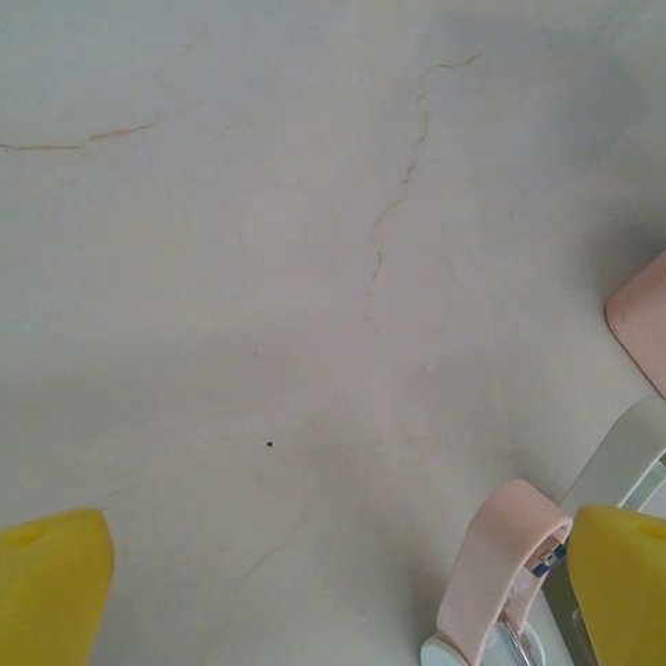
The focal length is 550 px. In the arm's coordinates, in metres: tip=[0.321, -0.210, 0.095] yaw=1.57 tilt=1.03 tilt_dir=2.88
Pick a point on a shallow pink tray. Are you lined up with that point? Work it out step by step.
Shallow pink tray: at (665, 312)
Where the gripper would land if lowered straight down: (228, 581)
Gap right in the picture: about 0.175 m
Gap up in the picture: about 0.110 m
Picture right, in the arm's axes = (cos(yaw), sin(yaw)) = (cos(1.57), sin(1.57)) = (0.001, 1.000)
Picture up, in the arm's axes = (-sin(yaw), cos(yaw)) = (-1.000, 0.001)
Move = gap right * picture right + gap up * picture up = 0.175 * (0.001, 1.000) + 0.110 * (-1.000, 0.001) = (-0.110, 0.175) m
Target = tip + move = (0.321, -0.210) + (-0.110, 0.175) = (0.211, -0.035) m
Distance to move = sqrt((-0.110)^2 + 0.175^2) = 0.207 m
Lined up (within 0.02 m)? 0.207 >= 0.02, so no
